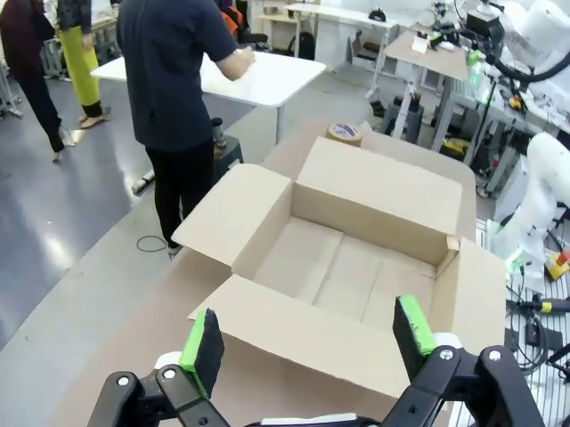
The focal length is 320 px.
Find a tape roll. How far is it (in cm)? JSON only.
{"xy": [347, 133], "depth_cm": 89.8}
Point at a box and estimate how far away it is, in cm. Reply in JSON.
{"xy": [321, 249], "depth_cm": 66.2}
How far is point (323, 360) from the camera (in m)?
0.38
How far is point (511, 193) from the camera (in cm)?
181.2
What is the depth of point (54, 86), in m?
3.48
